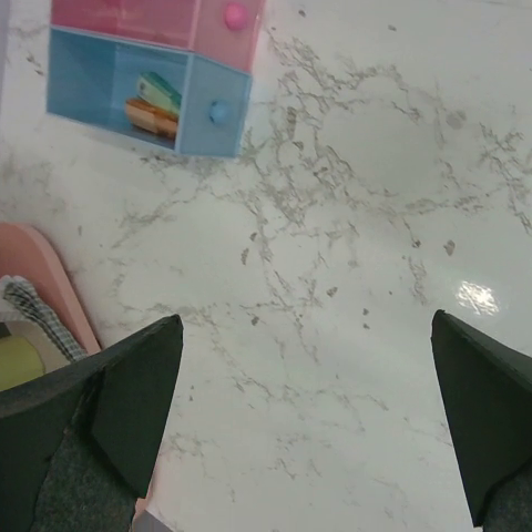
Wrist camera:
Q: lateral offset of the end light blue bin at (95, 69) from the end effector's fingertips. (Unit: centimeters)
left: 20.7 centimeters

how far do the fingers have to go forward to get to the end light blue bin at (95, 69)
(Unit: centimeters)
33.8 centimeters

